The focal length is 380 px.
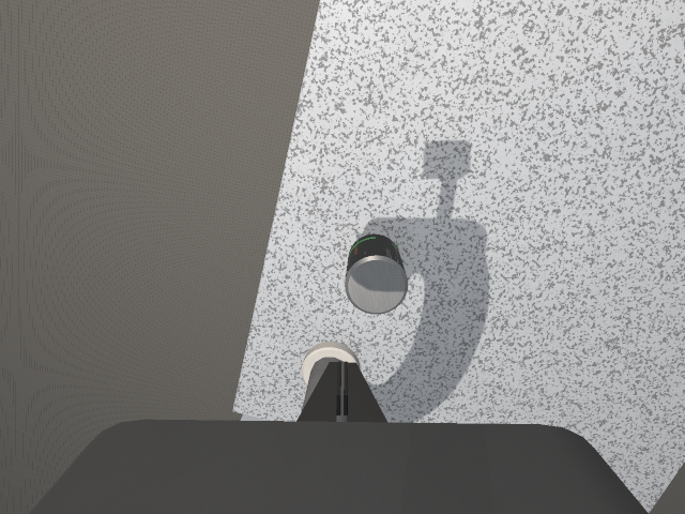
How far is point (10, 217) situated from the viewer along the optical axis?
1.252 meters

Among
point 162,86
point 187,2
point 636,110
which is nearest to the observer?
point 636,110

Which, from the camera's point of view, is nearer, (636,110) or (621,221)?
(636,110)

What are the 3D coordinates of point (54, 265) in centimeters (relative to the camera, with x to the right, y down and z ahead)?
(-97.8, 2.7, 129.4)

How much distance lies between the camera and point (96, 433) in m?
1.502

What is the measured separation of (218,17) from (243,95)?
20.5cm

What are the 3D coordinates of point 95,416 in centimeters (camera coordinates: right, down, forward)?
(-95.5, 61.5, 147.7)

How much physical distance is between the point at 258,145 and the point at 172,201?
1.095 feet

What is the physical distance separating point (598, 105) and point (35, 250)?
158.0 cm

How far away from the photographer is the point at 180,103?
1117 mm

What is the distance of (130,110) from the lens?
3.710ft

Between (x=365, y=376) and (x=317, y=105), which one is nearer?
(x=317, y=105)

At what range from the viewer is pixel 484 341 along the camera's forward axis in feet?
1.897

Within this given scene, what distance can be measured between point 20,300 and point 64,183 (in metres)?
0.479

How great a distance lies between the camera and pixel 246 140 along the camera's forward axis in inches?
44.83

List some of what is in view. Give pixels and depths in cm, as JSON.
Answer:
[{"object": "can", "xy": [375, 275], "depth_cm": 43.9}]

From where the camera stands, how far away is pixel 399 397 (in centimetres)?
61.6

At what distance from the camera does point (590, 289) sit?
1.789 ft
